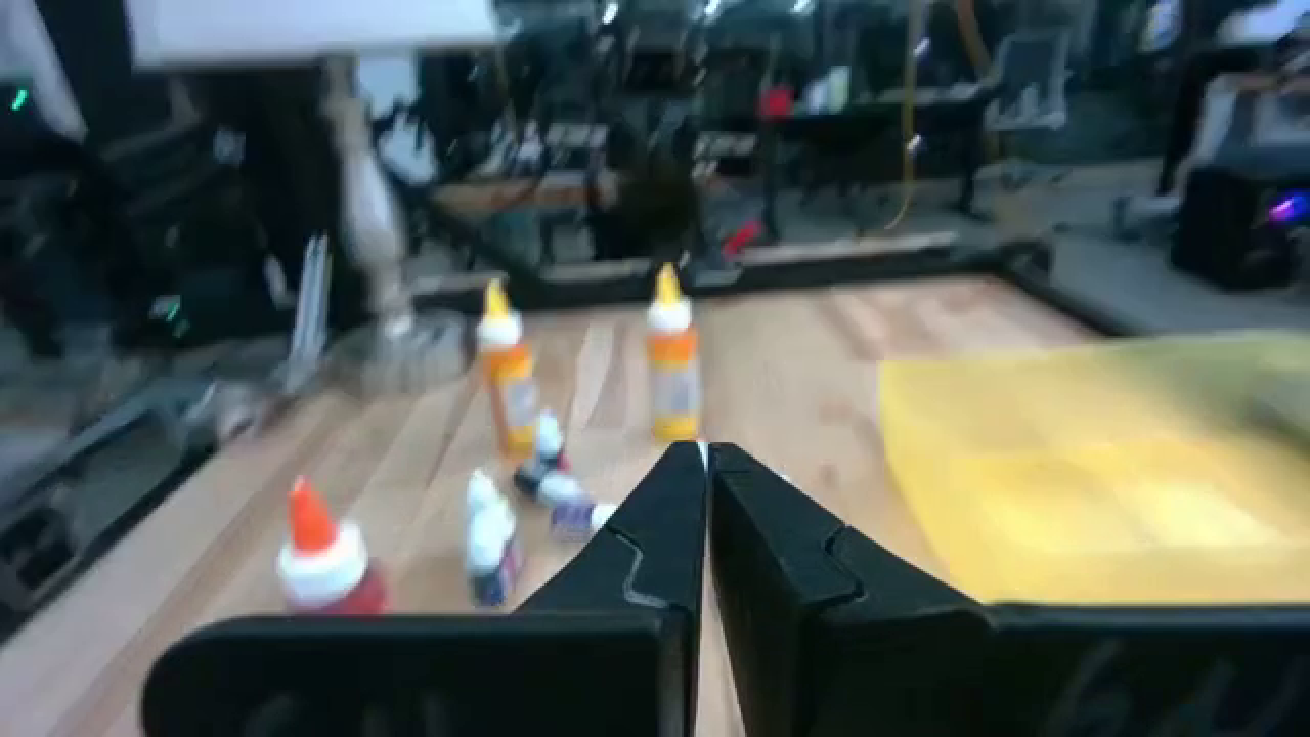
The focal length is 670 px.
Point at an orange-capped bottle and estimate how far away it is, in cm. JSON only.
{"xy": [502, 349], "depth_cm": 44.6}
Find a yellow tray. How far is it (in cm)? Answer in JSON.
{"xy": [1102, 488], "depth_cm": 38.0}
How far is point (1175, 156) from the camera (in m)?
3.820
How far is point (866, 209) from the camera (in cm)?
488.1
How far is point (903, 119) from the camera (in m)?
4.589
